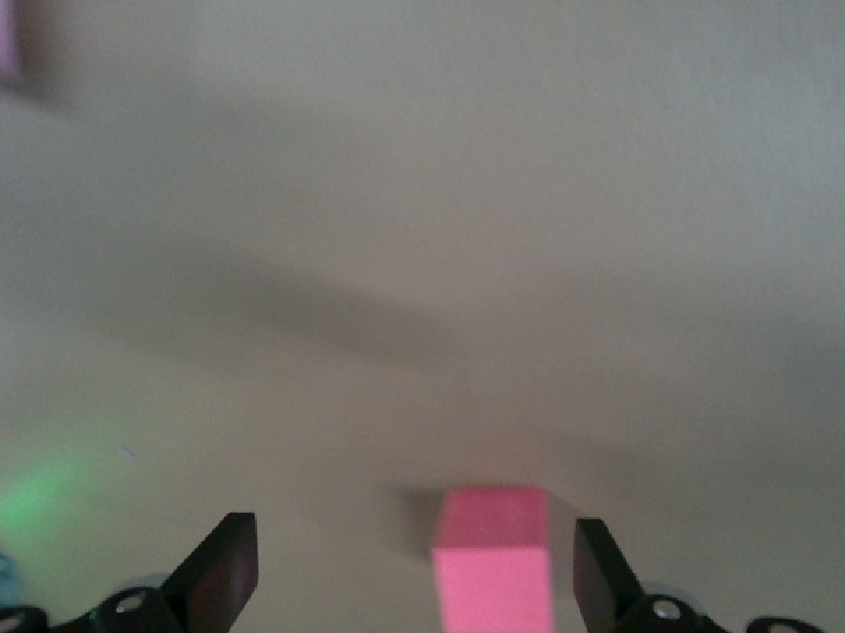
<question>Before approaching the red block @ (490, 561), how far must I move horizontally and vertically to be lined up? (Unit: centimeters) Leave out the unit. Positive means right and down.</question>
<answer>[+3.1, +6.4]</answer>
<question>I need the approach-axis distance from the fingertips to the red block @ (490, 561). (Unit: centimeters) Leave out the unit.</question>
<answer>11.4</answer>
